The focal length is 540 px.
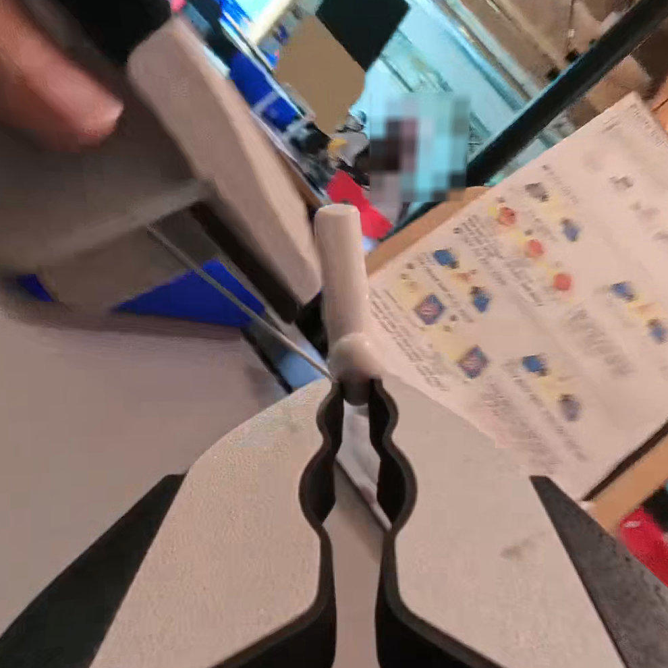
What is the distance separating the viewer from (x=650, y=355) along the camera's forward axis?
0.519 m

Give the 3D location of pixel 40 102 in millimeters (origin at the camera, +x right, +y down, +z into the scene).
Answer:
(-50, -38, 104)

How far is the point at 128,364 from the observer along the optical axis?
387mm

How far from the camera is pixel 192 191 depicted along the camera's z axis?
11.2cm

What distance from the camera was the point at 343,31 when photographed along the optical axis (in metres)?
1.995

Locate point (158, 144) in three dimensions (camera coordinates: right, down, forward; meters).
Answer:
(-0.033, -0.034, 0.112)

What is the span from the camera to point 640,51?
16.658ft

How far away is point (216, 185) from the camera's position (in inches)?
4.39

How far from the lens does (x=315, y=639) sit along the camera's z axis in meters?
0.066

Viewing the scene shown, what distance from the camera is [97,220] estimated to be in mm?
110

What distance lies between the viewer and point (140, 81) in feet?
0.347
